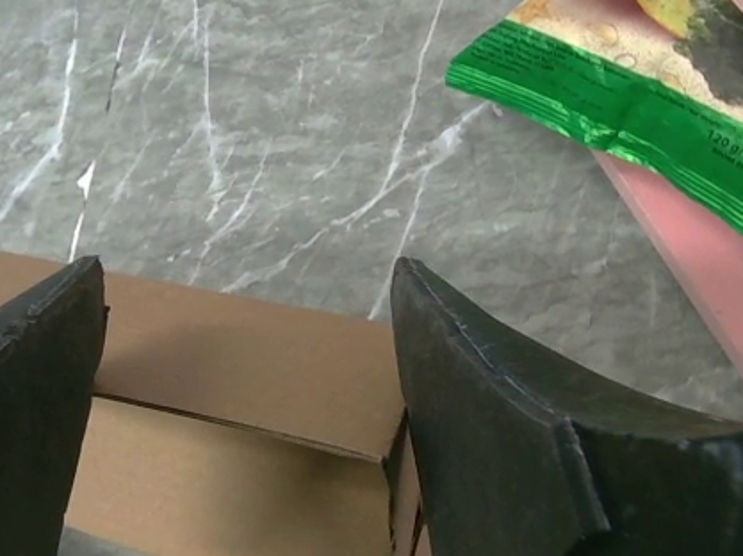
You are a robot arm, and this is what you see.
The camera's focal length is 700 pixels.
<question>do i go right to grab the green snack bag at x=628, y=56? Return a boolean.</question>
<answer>true</answer>
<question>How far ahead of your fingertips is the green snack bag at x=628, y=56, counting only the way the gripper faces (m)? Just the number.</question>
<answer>0.148</answer>
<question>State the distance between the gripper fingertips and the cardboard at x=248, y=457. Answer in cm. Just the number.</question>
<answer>5.3</answer>
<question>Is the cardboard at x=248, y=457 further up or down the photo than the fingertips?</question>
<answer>down</answer>
